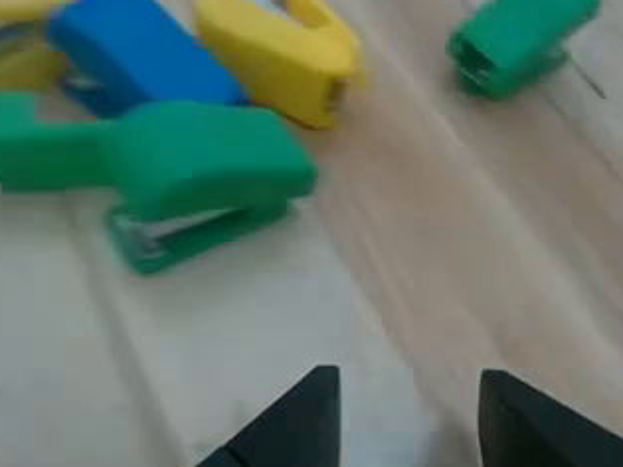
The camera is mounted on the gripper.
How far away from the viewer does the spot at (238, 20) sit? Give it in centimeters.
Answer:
14.2 cm
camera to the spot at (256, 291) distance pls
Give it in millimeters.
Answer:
124 mm
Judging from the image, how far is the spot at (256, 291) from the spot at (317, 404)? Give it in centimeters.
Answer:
4.0 cm
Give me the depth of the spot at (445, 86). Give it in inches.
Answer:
6.6 in
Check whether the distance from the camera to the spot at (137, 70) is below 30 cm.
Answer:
yes
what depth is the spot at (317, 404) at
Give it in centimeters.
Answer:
8.8 cm
